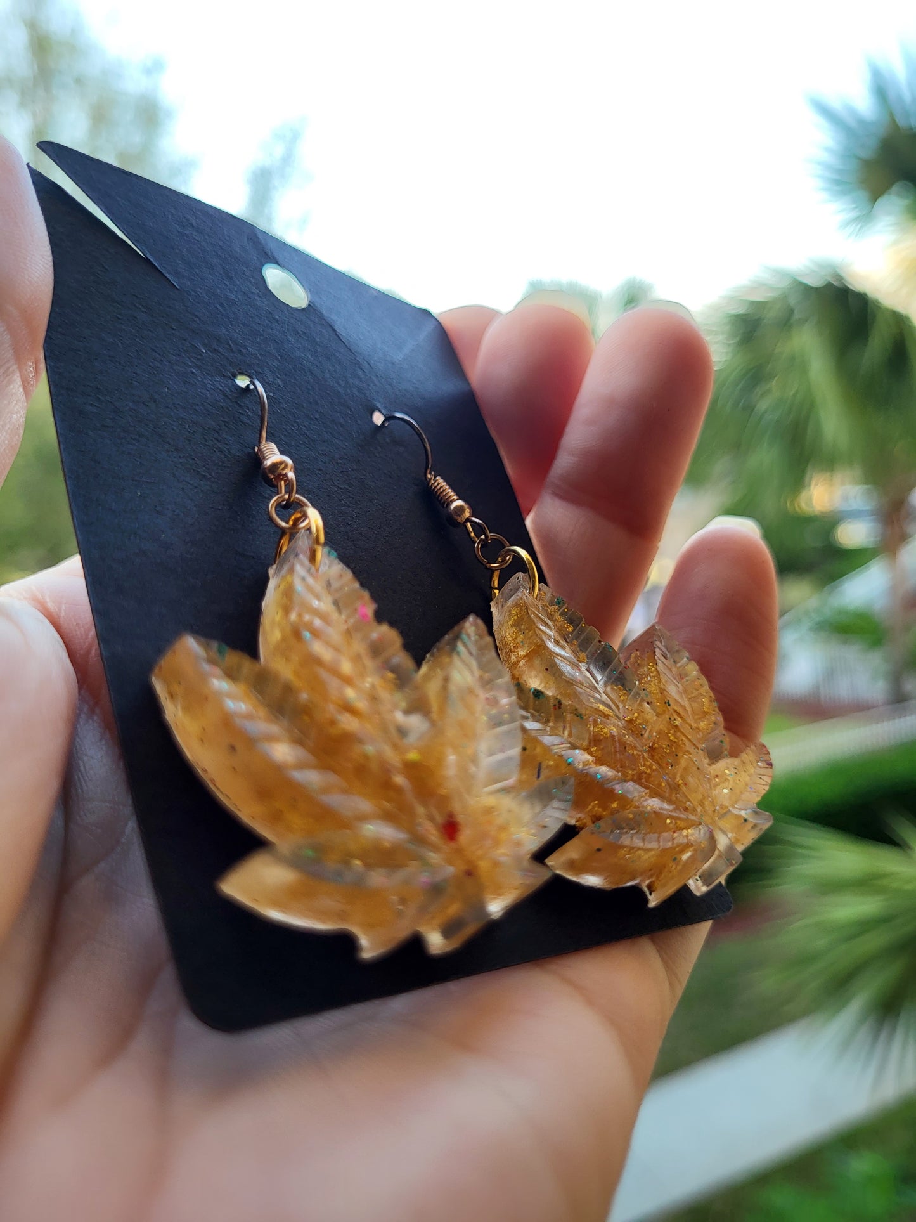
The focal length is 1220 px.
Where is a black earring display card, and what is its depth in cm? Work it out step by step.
Position in the image: (222, 541)
Opposite edges: (161, 187), (387, 994)
Apparent size = √((387 − 161)² + (994 − 187)²) = 838 px
Actual size ≈ 8.2 cm
Distance = focal length × actual size / apparent size = 1220 × 8.2 / 838 = 11.9 cm
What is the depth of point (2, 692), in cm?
10.3
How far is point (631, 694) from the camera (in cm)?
12.2
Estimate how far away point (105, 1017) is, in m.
0.103
